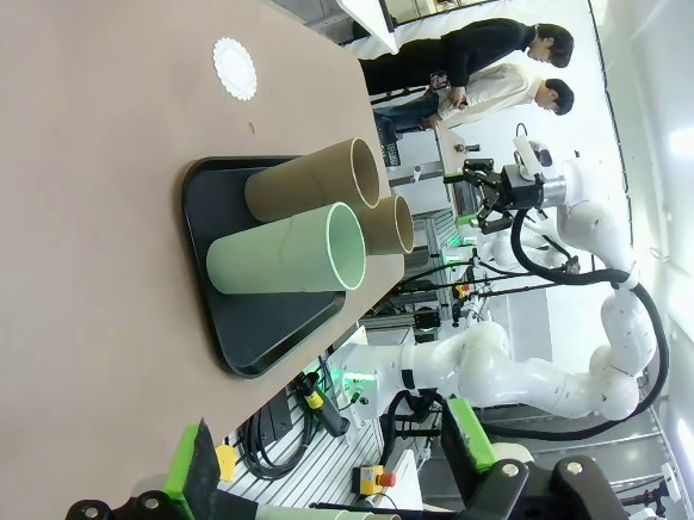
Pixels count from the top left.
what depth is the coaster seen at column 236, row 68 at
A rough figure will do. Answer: 543 millimetres
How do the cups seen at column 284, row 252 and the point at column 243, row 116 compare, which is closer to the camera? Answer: The cups seen at column 284, row 252
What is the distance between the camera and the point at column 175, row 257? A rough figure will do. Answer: 415 millimetres
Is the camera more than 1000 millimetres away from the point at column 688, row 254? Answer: Yes
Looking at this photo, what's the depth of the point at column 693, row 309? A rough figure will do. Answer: 2491 millimetres
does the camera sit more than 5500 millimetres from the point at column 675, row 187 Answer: No
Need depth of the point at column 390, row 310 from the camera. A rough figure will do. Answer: 2358 millimetres
